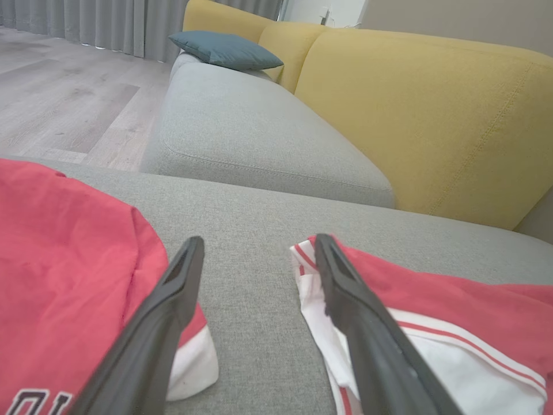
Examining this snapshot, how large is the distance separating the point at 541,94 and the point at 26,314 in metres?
0.781

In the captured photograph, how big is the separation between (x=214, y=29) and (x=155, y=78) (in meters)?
0.645

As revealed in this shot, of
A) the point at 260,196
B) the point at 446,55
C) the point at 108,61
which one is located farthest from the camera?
the point at 108,61

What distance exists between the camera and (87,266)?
16.2 cm

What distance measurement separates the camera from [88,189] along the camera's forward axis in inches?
7.25

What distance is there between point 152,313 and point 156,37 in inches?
146.18

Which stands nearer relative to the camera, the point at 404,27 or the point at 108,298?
the point at 108,298

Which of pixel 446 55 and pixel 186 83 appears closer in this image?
pixel 446 55

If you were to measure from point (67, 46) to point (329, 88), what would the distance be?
2.732m

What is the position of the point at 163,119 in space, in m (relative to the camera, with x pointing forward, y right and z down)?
(0.629, -0.256, -0.201)

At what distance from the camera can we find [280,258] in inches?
9.83

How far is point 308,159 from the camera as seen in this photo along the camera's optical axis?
1.970 ft

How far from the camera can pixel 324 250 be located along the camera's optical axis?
0.095 metres

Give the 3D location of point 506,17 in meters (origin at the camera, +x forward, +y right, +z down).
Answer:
(0.868, 0.690, -0.571)

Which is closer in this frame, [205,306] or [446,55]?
[205,306]

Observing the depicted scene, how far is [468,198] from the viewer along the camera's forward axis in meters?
0.631

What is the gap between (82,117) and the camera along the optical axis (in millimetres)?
1289

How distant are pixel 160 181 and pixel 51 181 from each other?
0.152 meters

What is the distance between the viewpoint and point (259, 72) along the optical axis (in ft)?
5.494

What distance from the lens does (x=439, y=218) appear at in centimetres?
49.7

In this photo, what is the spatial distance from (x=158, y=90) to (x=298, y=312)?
2.281m

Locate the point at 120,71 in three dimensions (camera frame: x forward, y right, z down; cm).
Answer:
(225.1, -127.8, -112.4)

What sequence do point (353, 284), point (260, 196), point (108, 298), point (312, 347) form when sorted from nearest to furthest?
point (353, 284) → point (108, 298) → point (312, 347) → point (260, 196)
